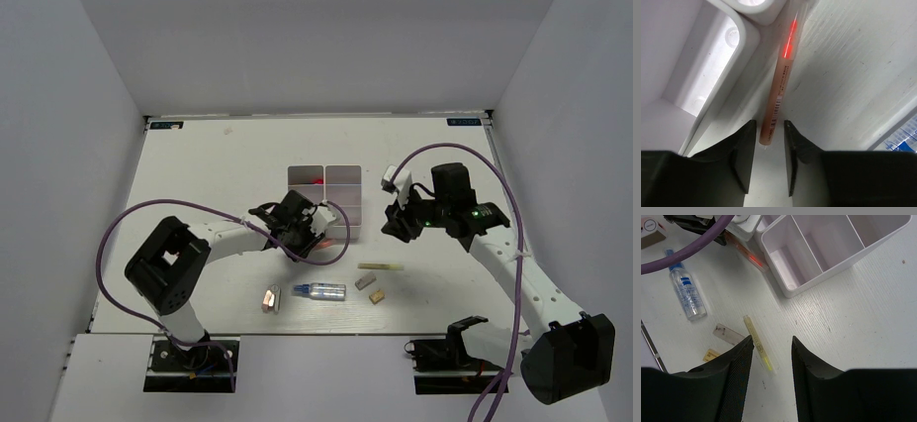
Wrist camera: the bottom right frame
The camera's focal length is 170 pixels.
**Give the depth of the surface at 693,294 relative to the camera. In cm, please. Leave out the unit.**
28.3

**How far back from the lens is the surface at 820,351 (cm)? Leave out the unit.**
30.5

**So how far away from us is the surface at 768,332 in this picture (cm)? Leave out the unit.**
30.5

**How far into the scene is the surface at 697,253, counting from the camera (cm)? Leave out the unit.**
31.0

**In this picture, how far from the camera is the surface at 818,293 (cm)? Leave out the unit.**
30.9

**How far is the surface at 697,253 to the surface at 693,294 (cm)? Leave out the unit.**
8.4

